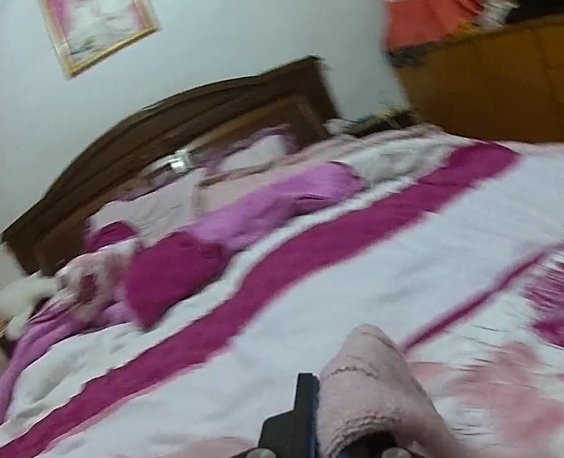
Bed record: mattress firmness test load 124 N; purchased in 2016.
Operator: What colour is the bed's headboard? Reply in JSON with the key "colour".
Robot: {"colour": "dark brown"}
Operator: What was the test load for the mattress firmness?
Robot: The mattress firmness test load was 124 N.
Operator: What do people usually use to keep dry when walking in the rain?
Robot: An umbrella or raincoat.
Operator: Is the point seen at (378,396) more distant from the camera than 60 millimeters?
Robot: Yes
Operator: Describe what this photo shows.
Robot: The photo shows a bedroom with a large bed covered in white, pink and magenta bedding, with pillows and bunched fabric near a dark wooden headboard. A framed picture hangs on the pale wall, and a brown wooden piece of furniture stands at the upper right. In the foreground, a black gripper is next to a piece of light pink cloth.
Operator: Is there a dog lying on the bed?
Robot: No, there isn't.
